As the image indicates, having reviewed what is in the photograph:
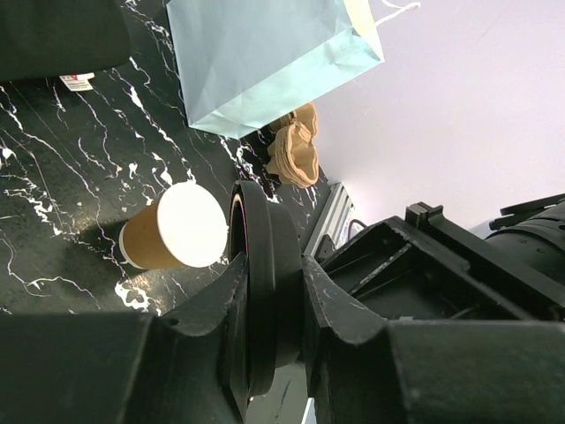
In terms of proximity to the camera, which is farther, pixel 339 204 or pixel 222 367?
pixel 339 204

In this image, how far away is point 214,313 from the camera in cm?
8.0

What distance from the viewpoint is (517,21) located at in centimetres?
61.6

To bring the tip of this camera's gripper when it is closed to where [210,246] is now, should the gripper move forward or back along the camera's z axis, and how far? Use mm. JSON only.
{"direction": "forward", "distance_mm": 209}

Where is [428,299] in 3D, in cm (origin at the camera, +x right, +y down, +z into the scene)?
(6.5, 3.7, 15.3)

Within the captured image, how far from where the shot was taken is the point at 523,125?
0.708 metres

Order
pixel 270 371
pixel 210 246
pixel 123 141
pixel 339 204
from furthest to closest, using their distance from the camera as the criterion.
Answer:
1. pixel 339 204
2. pixel 123 141
3. pixel 210 246
4. pixel 270 371

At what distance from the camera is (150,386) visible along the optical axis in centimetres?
3.6

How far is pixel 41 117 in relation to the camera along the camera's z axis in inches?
13.47

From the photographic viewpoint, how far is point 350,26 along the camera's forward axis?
0.366 m

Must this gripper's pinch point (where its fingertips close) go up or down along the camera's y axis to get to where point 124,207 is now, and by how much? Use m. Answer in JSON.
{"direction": "up", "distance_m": 0.029}

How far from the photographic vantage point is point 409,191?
880 mm

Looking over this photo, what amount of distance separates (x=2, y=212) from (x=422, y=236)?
33.7 centimetres

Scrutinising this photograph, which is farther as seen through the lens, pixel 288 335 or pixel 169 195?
pixel 169 195

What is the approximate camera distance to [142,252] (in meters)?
0.349

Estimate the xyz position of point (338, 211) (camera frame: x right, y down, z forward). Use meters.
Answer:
(0.138, -0.009, 0.869)

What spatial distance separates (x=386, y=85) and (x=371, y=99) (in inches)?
1.73

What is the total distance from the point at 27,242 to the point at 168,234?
123mm

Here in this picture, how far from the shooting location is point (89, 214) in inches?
14.04

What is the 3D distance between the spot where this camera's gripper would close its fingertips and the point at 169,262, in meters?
0.223

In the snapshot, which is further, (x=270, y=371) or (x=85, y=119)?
(x=85, y=119)

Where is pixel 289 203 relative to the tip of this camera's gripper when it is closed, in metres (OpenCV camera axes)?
(0.013, -0.042, 0.541)

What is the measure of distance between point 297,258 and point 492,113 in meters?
0.765

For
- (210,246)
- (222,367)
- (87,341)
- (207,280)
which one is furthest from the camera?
(207,280)

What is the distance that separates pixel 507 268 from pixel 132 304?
0.351 m

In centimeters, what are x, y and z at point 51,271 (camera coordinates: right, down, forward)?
(-21.4, 5.2, 31.4)

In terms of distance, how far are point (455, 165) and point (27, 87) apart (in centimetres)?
80.6
